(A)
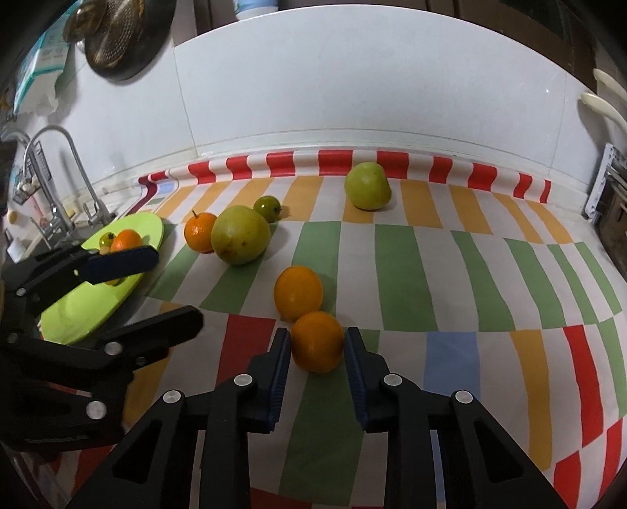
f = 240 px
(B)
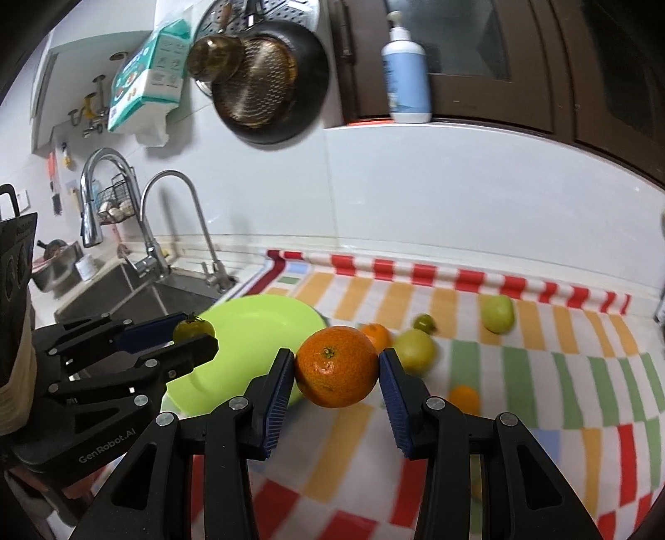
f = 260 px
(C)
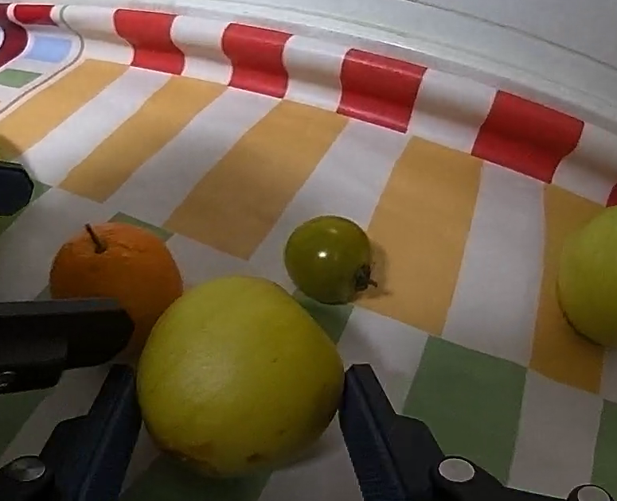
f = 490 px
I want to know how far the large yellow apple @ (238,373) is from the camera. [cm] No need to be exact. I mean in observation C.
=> 10 centimetres.
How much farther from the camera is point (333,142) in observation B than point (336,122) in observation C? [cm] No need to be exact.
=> 11 centimetres.
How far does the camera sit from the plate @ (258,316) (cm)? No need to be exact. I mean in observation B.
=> 36 centimetres.
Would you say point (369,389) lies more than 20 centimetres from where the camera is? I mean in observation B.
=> No.
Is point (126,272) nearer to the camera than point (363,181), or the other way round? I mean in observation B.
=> Point (363,181).
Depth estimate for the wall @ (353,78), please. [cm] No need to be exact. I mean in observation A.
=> 23 centimetres.
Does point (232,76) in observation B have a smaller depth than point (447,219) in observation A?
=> No.
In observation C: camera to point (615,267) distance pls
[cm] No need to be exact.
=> 14 centimetres.
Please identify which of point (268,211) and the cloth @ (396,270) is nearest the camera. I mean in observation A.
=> The cloth @ (396,270).
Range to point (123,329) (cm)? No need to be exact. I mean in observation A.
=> 7 centimetres.
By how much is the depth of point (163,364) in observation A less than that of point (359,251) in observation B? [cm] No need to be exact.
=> 29 centimetres.
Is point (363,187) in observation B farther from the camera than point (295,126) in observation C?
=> Yes.
